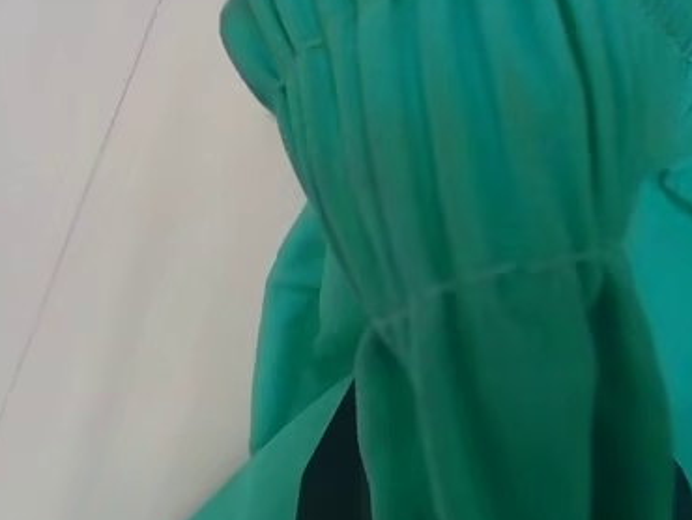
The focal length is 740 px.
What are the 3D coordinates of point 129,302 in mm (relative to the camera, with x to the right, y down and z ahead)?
(-69, 14, 243)

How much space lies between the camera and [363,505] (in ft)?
0.207

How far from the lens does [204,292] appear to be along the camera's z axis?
0.778 feet

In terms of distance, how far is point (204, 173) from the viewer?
25.9 cm

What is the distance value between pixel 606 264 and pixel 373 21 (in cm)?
2.9

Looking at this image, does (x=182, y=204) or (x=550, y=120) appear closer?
(x=550, y=120)

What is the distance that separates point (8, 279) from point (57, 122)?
0.216 feet

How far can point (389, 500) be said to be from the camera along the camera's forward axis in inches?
2.47

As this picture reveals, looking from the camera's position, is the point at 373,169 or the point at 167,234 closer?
the point at 373,169

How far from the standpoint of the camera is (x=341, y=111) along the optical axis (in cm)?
6.6

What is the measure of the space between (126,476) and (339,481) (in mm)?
169

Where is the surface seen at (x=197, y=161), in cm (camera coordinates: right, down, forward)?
(-5.2, -3.4, 26.2)

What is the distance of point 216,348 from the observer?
0.228 metres

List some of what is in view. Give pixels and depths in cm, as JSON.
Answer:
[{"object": "gathered waistband", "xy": [490, 73], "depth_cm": 6.1}]

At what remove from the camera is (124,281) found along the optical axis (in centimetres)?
24.6

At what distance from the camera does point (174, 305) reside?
0.780 ft

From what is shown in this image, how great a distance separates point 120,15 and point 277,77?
260 millimetres
